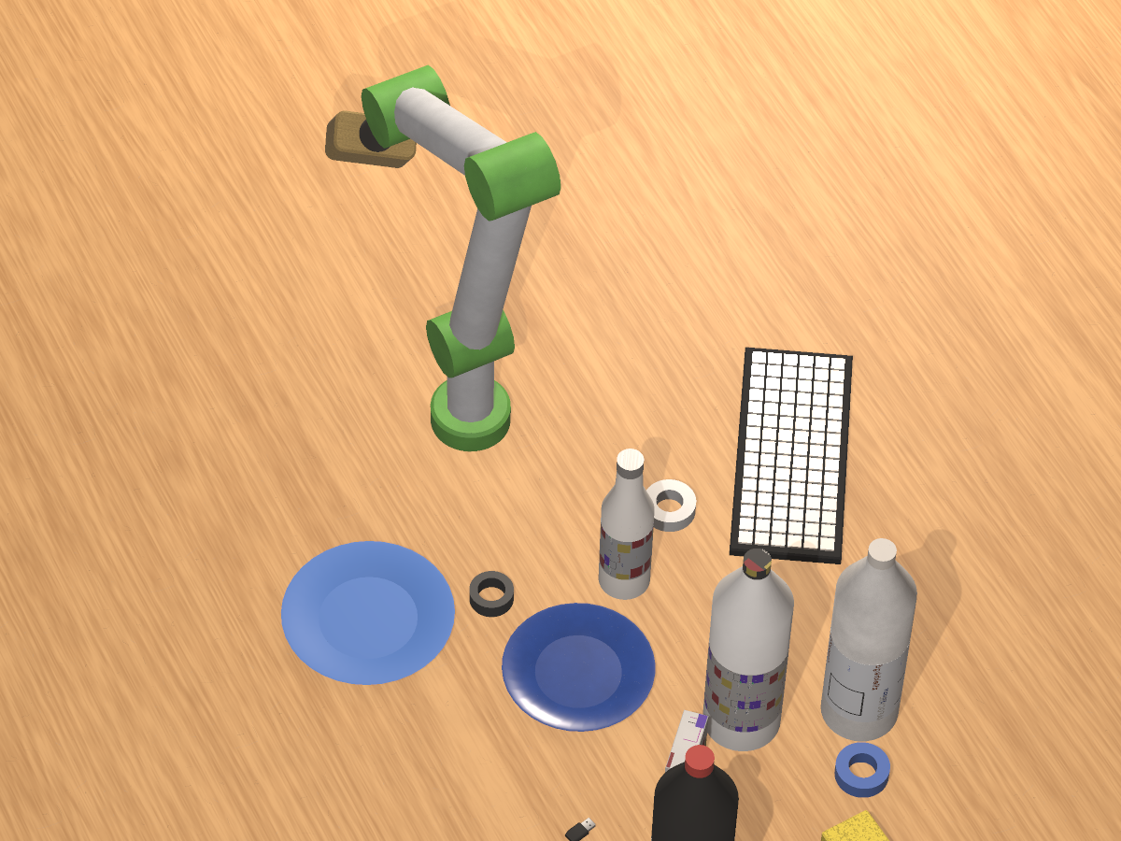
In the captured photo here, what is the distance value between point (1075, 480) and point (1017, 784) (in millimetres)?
431

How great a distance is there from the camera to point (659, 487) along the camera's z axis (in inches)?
176.57

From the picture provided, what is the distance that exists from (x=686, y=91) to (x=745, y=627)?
3.326 ft

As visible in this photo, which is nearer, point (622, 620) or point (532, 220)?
point (622, 620)

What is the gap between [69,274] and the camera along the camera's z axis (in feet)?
15.381

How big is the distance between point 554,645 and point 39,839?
62.1 cm

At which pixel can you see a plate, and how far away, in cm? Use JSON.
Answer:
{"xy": [578, 667], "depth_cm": 434.9}

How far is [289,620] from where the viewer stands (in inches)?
172.03

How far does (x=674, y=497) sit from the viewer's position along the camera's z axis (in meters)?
4.493

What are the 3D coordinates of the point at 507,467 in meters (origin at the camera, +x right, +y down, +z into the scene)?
(-0.062, 0.056, 4.522)

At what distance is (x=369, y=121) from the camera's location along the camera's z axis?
4.359 m

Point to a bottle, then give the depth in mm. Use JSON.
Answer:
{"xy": [626, 531], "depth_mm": 4303}

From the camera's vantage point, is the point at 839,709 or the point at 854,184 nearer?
the point at 839,709

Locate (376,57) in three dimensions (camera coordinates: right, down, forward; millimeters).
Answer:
(-235, -465, 4912)

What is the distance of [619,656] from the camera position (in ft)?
14.298

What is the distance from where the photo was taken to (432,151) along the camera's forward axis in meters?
4.216

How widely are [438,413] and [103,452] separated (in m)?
0.399

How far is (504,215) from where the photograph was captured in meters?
4.056
